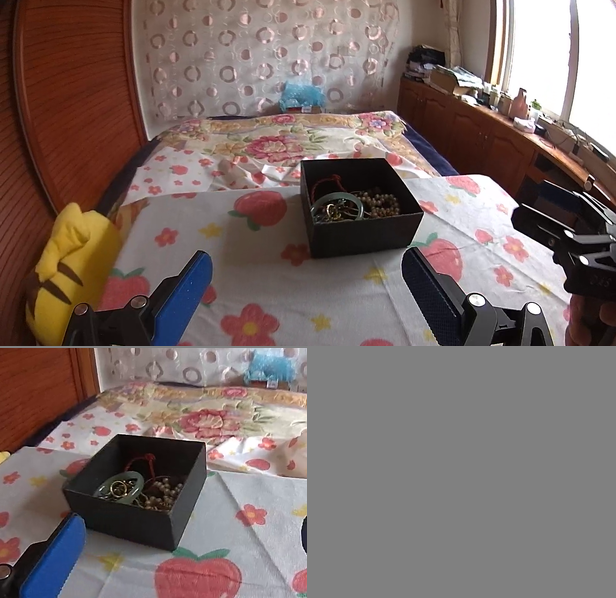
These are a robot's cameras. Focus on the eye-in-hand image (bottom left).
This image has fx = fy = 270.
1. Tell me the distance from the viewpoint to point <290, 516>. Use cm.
~27.3 centimeters
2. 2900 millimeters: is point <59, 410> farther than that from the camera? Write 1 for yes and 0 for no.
0
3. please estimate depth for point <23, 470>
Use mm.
~433 millimeters
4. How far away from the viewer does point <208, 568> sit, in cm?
~24.2 centimeters
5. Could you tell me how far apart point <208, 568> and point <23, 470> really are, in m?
~0.349 meters
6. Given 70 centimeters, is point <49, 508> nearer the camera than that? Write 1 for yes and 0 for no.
1
